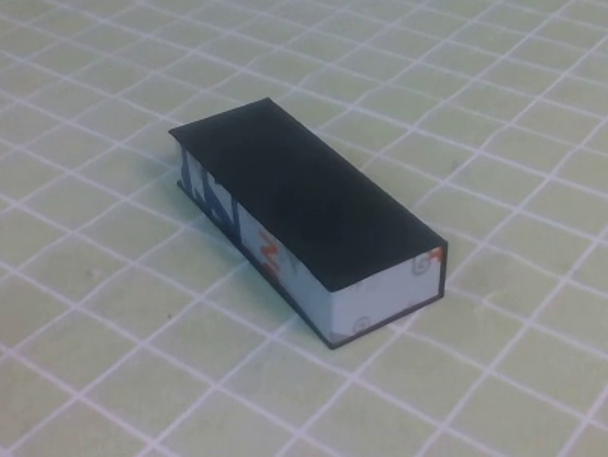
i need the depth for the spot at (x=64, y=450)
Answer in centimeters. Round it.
38 centimetres
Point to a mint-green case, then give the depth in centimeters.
not visible
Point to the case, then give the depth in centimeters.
(x=306, y=214), 45 centimetres
